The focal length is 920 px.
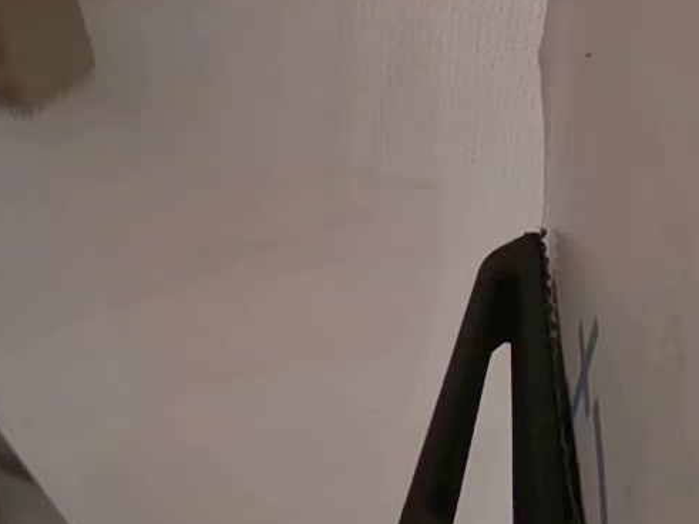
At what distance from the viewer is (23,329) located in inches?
12.03

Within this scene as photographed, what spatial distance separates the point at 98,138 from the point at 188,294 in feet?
0.180

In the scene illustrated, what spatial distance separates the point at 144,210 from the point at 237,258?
0.025 meters

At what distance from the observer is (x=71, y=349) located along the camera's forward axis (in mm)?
307

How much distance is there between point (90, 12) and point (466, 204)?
0.280 feet

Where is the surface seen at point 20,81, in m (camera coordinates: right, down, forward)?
(-0.067, -0.037, 0.200)

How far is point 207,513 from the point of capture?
1.308ft

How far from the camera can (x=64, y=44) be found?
0.654 feet

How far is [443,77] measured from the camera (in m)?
0.173

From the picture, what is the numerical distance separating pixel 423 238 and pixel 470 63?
0.172 feet

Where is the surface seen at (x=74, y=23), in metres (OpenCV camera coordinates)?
(-0.056, -0.049, 0.199)

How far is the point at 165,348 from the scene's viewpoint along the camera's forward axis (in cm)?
29.0

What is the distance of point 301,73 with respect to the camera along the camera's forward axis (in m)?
0.185

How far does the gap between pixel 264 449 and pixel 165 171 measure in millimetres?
138

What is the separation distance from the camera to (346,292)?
23.8 cm

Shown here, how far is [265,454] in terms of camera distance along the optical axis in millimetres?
332

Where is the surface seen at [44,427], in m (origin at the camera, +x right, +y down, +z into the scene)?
(-0.118, 0.066, 0.370)
